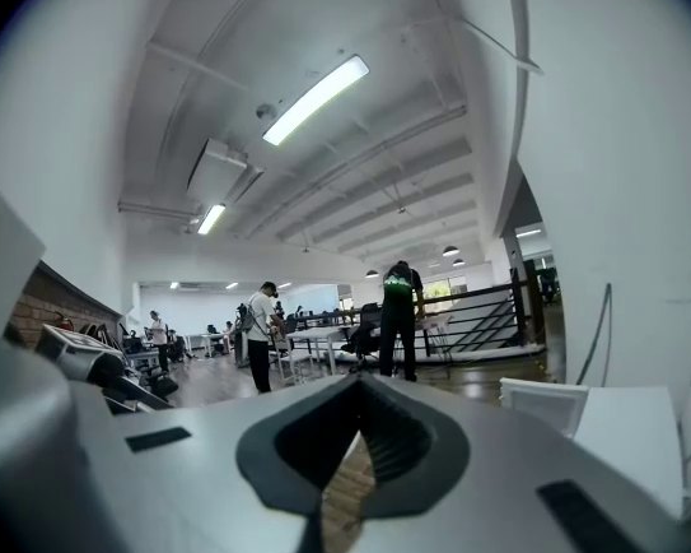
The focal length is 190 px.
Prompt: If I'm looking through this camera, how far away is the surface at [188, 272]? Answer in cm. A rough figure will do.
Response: 365cm

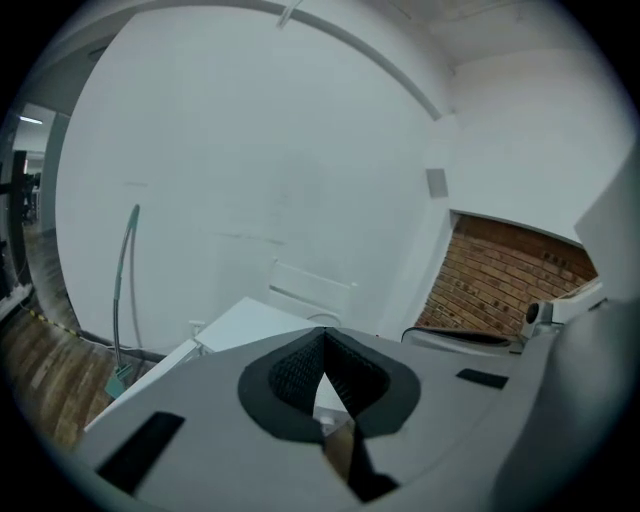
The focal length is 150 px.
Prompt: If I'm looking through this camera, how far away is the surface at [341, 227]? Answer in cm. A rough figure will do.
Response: 74cm

